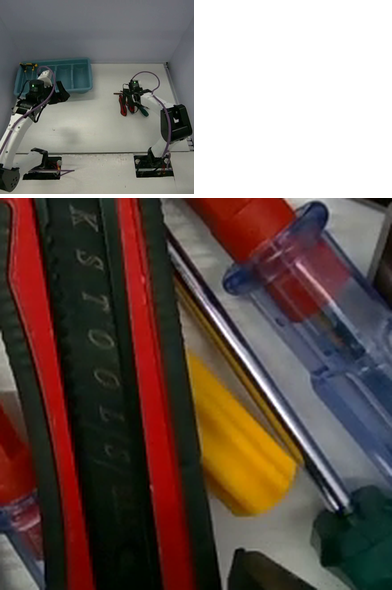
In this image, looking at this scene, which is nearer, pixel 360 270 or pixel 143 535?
pixel 143 535

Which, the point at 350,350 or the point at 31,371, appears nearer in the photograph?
the point at 31,371

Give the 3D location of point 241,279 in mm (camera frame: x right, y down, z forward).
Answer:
(8, -22, 143)

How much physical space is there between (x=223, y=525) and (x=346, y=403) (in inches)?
1.60

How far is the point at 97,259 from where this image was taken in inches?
4.80

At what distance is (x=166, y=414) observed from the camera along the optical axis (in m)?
0.127

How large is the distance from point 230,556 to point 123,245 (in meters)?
0.084

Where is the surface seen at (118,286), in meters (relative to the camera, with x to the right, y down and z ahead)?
(-0.014, -0.018, 0.123)

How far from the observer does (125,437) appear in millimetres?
127

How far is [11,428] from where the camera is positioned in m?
0.149

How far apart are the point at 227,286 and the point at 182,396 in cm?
2.9

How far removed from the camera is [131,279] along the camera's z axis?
0.123m

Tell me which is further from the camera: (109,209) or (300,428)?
(300,428)

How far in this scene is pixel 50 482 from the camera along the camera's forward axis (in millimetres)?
128

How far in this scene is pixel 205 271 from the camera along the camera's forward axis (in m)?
0.156

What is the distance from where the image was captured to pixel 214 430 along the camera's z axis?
14.9cm

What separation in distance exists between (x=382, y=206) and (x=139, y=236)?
61 mm

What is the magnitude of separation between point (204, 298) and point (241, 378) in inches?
0.74

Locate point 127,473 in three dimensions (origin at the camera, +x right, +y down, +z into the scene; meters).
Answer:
(-0.013, 0.015, 0.128)

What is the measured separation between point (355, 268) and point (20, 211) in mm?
67

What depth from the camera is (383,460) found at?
15.8 cm
